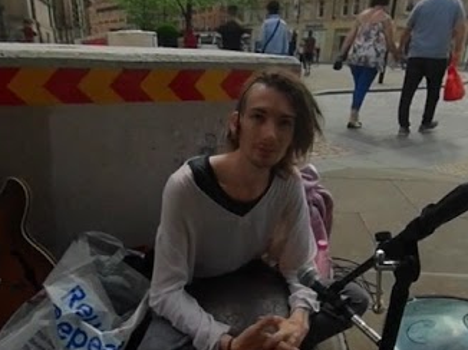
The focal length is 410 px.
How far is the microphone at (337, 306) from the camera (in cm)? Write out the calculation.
Edges: (299, 276), (381, 335)
Physical span across the view ≈ 32.1 cm
Span in pixels = √((381 − 299)² + (335 − 276)²) = 101 px
Distance from the camera = focal length × physical span / span in pixels = 410 × 32.1 / 101 = 130.3 cm
